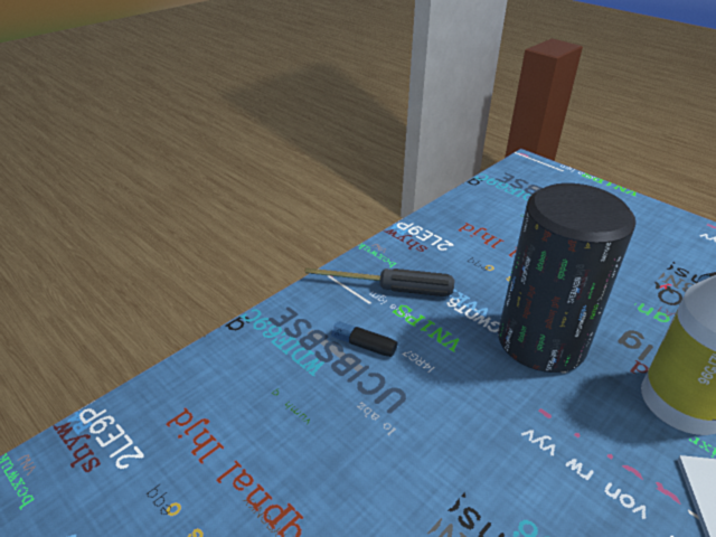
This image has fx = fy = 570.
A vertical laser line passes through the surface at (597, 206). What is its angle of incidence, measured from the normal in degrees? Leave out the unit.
0
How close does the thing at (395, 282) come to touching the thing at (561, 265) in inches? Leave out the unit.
1.8
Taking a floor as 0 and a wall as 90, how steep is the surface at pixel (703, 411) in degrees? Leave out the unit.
90
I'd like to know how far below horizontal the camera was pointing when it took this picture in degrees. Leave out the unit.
38
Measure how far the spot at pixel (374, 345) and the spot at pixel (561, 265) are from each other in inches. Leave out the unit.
5.6
